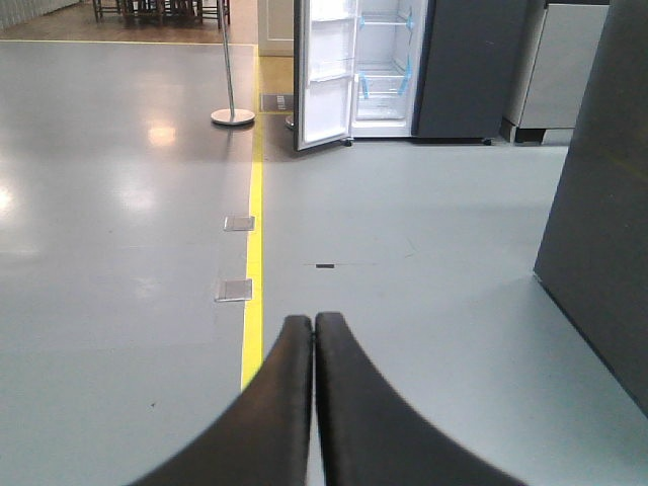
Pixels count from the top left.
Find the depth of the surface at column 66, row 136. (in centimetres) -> About 277.1 cm.
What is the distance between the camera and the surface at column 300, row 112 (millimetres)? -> About 2424 mm.
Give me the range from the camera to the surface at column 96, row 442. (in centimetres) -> About 109.7 cm.
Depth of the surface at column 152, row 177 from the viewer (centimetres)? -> About 232.1 cm.
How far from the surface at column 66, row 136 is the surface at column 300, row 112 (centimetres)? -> About 134.0 cm.
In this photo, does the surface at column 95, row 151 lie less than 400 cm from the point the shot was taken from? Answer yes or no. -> Yes.
